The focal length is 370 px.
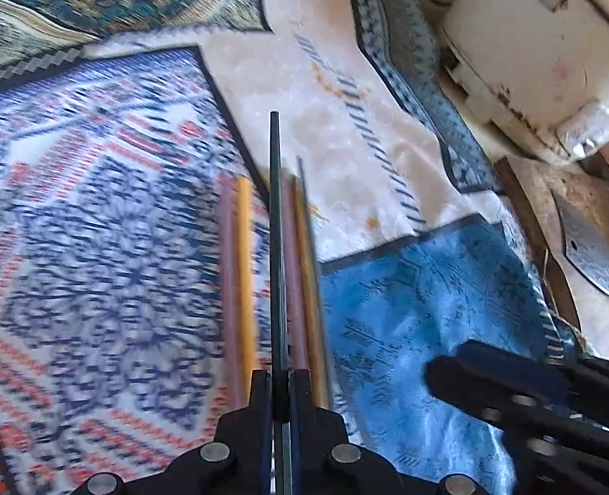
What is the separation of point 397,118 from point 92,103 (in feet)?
0.737

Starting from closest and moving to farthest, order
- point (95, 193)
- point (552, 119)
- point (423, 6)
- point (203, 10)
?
point (95, 193) < point (203, 10) < point (552, 119) < point (423, 6)

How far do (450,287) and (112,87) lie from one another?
10.20 inches

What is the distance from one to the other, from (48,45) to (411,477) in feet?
1.101

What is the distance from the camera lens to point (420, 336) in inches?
8.08

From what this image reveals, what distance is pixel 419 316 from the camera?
20.9 centimetres

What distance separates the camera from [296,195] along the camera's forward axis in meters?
0.205

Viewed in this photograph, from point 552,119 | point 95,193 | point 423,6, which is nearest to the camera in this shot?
point 95,193

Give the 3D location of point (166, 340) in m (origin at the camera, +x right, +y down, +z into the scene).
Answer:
(-0.063, 0.041, 0.154)

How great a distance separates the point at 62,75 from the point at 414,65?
32.6cm

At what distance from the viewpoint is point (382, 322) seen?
20.0cm

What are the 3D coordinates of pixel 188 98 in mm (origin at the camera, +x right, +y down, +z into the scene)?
(-75, -100, 219)

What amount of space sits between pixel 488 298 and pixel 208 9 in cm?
33.4

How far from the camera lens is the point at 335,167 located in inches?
9.27

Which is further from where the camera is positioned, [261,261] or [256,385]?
[261,261]

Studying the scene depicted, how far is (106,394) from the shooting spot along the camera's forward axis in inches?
5.24

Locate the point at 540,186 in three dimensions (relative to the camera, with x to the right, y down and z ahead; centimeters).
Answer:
(24.5, -6.9, 31.9)

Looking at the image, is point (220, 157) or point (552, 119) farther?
point (552, 119)

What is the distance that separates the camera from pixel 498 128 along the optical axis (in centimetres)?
36.8

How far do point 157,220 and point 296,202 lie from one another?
0.250 feet

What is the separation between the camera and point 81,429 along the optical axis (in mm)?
122

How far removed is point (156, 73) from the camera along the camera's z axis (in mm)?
220
